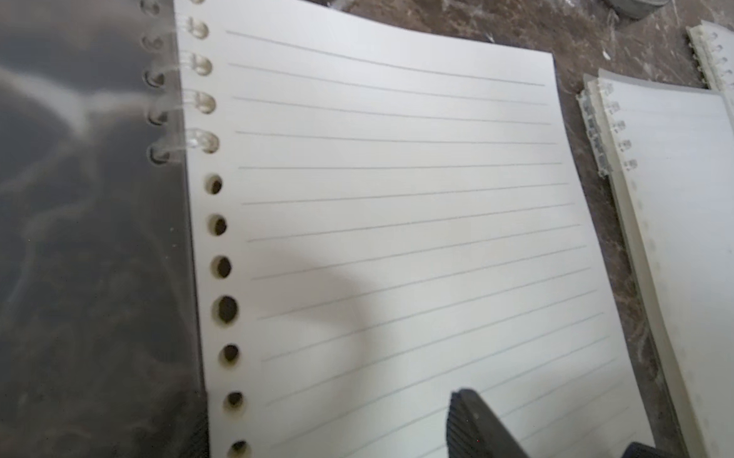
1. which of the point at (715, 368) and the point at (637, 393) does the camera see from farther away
The point at (715, 368) is further.
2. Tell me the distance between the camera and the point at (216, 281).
10.6 cm or so.
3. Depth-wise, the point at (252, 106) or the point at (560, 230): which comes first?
It looks like the point at (252, 106) is nearer.
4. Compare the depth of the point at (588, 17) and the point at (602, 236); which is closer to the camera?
Closer: the point at (602, 236)
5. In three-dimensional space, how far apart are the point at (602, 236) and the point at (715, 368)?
Approximately 8.9 cm.
